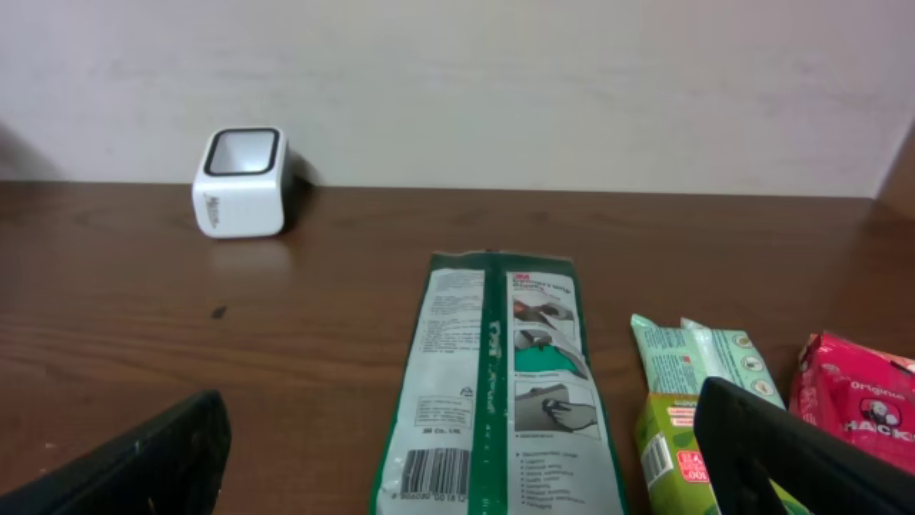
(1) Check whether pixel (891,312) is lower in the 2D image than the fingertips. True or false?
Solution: False
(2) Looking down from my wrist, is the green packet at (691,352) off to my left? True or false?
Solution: False
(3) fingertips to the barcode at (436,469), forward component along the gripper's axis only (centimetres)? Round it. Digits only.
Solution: 11
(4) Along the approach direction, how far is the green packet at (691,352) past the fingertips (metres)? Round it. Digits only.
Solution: 0.19
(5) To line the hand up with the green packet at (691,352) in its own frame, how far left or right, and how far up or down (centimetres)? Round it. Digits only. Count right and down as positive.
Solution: 16, 12
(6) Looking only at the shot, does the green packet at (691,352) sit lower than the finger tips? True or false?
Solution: False
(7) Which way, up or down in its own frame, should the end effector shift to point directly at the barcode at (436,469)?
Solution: down
